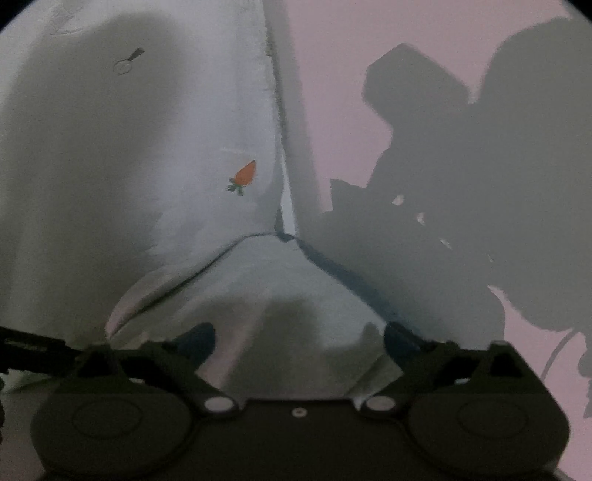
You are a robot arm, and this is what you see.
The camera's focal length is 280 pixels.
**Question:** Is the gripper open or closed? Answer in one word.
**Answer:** Open

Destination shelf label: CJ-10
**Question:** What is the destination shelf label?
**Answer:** The destination shelf label is CJ-10.

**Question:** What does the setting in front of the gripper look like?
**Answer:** Pale grey or white fabric is in front of the gripper, with a plain pinkish surface in shadow to the right.

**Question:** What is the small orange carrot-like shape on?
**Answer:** On the pale cloth

**Question:** How much distance separates the camera from the spot near <166, 166>? Answer in a sentence.
**Answer:** The spot near <166, 166> sits about 314 mm away.

**Question:** Find the depth of the surface at <423, 217>. Tell me briefly.
**Answer:** Estimated at 223 mm.

